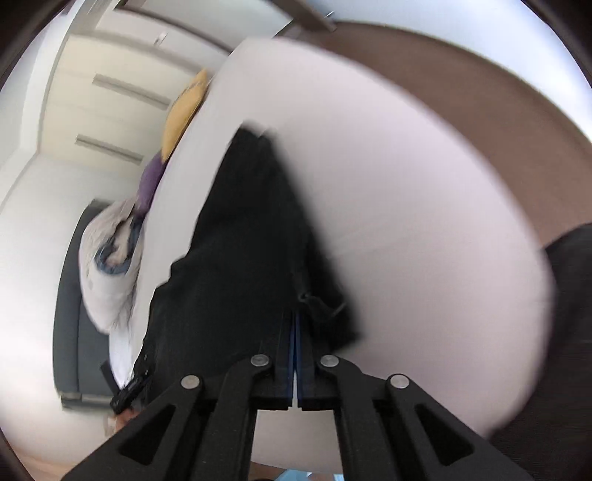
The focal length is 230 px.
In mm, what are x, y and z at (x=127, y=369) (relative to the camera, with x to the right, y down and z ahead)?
(-984, 671, 924)

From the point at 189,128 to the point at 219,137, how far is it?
597 millimetres

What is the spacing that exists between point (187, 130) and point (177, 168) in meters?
0.284

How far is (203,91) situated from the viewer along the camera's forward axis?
81.3 centimetres

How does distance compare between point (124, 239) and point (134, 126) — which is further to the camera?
point (134, 126)

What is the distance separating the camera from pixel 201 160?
466mm

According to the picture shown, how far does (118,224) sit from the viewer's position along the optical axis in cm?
100.1

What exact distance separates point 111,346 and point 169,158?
1217 millimetres

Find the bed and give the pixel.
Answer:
[425, 221]

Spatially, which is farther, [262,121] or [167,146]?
[167,146]

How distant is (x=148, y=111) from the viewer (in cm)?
164.0

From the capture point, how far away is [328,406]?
0.065 m

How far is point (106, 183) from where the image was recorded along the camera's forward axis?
192.1 cm

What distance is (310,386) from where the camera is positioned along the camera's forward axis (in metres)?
0.069

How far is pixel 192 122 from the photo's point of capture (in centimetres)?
81.3

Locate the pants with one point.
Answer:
[244,236]

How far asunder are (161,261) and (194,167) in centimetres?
26.8

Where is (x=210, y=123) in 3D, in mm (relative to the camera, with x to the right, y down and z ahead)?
(-231, -356, 509)

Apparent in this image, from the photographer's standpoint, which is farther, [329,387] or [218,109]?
[218,109]
